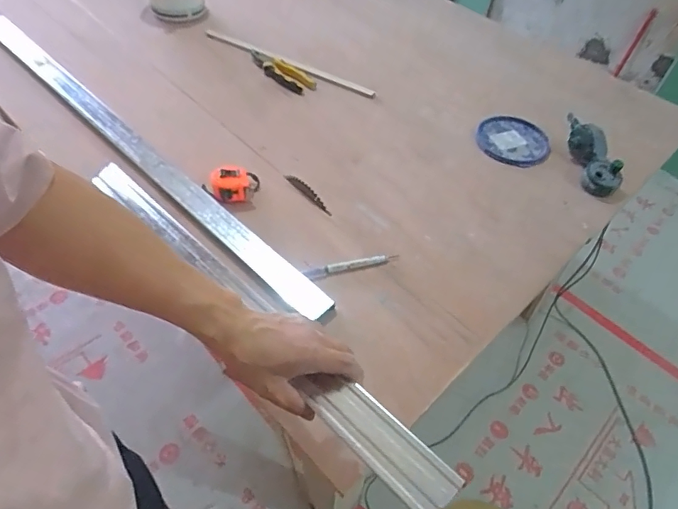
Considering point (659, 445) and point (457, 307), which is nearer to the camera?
point (457, 307)

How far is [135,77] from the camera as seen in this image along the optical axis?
3.494 feet

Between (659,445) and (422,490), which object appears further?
(659,445)

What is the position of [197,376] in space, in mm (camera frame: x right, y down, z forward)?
(-409, 360, 1387)

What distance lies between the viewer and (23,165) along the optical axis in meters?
0.367

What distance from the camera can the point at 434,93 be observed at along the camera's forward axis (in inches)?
41.90

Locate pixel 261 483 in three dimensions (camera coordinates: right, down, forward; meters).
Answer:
(-0.200, 0.604, 1.224)

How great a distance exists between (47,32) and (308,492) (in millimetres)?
1290

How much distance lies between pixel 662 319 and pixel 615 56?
1.432 metres

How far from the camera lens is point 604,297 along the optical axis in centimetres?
169.4

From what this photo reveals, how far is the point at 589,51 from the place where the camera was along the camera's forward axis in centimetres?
227.3

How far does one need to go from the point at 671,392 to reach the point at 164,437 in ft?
5.036

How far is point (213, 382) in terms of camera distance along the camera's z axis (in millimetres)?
1377

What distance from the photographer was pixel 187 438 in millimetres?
1282

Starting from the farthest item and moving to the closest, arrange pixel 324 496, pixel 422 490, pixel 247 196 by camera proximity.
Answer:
pixel 324 496
pixel 247 196
pixel 422 490

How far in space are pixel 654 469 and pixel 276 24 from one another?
65.36 inches

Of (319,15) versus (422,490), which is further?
(319,15)

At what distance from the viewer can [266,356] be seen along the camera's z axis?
1.470ft

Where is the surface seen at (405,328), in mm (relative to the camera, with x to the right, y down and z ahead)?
(99, 109, 669)

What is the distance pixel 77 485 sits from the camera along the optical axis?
307 mm

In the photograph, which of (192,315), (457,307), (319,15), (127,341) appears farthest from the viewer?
(127,341)

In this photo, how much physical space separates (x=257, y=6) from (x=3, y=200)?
124.0 centimetres

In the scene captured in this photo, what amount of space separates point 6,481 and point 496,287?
631mm
